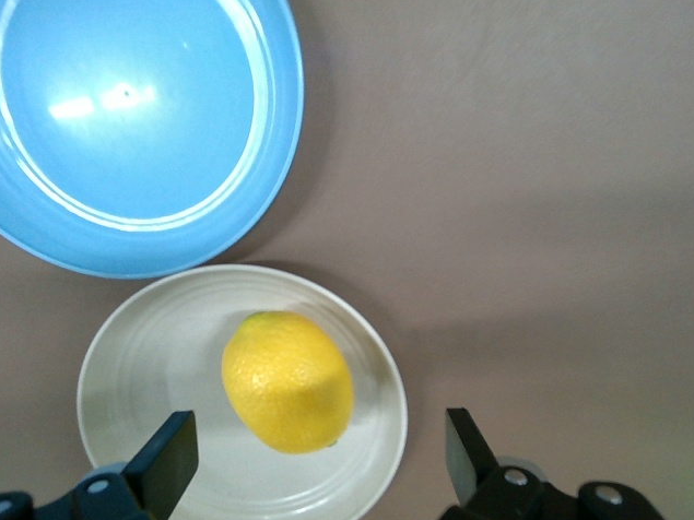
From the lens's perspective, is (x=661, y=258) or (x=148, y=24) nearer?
(x=148, y=24)

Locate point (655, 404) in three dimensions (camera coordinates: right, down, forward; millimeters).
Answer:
(201, 95, 271)

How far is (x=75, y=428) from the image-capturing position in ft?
0.942

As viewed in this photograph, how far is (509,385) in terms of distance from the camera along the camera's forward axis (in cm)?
27.0

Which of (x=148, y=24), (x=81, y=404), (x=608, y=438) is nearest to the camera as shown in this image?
(x=148, y=24)

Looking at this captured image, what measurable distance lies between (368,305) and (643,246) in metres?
0.167

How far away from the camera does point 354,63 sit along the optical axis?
0.752 ft

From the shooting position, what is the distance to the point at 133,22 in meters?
0.217

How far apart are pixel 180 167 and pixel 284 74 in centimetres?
7.6

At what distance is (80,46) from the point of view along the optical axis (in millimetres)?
223

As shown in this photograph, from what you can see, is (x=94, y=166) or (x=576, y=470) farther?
(x=576, y=470)

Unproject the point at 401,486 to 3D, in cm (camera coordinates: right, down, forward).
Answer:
(3.8, 15.7, 28.9)

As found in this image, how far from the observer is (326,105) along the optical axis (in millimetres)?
234

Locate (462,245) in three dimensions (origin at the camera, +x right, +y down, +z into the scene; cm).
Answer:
(6.9, -0.9, 25.1)

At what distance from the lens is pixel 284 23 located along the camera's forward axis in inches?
8.15

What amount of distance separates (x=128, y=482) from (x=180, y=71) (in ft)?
0.640

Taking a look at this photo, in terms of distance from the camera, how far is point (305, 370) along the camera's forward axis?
0.219m

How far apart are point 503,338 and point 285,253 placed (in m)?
0.145

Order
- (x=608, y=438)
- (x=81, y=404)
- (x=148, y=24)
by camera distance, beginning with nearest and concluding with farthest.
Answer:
(x=148, y=24), (x=81, y=404), (x=608, y=438)

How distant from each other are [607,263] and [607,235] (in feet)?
0.057

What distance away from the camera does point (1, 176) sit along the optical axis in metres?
0.231

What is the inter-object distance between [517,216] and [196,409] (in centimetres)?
23.0
